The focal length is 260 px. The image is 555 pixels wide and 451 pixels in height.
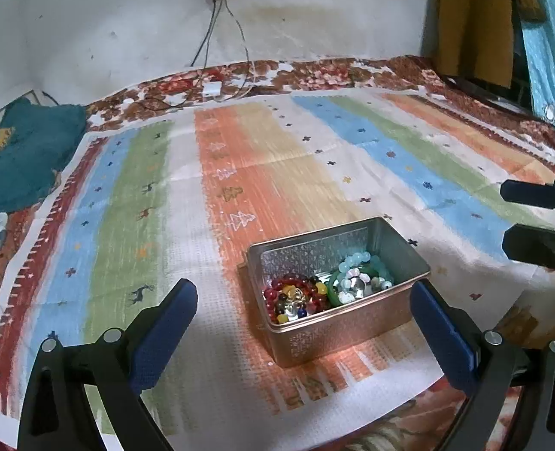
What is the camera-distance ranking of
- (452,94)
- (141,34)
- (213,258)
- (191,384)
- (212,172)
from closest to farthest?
(191,384) → (213,258) → (212,172) → (141,34) → (452,94)

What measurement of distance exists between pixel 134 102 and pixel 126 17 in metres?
0.399

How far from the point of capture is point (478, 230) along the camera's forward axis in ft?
0.983

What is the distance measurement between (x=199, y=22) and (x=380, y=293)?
1.158 m

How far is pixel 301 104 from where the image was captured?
2.465ft

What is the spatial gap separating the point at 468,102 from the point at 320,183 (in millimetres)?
976

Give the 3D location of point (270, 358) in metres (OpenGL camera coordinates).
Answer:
(-0.008, -0.117, -0.212)

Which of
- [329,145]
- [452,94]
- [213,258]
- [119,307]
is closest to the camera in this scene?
[119,307]

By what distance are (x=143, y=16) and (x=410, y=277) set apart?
1229 mm

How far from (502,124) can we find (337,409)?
1.063 m

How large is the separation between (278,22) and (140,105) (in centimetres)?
67.8

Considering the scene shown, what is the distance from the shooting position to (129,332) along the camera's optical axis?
0.239ft

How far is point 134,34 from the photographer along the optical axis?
2.495 ft

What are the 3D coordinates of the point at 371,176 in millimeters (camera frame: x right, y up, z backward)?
(162, 85, -432)

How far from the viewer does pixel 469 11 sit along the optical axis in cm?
69.4

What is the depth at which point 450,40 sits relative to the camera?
85.2 centimetres

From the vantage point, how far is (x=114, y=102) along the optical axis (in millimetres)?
832

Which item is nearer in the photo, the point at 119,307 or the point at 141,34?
the point at 119,307

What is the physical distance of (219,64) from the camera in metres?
0.970

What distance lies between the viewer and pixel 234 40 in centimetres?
91.3

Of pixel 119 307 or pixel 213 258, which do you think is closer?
pixel 119 307

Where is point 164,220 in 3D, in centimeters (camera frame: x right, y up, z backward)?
(-16.8, 0.5, -36.6)

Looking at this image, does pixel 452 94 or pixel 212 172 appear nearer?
pixel 212 172
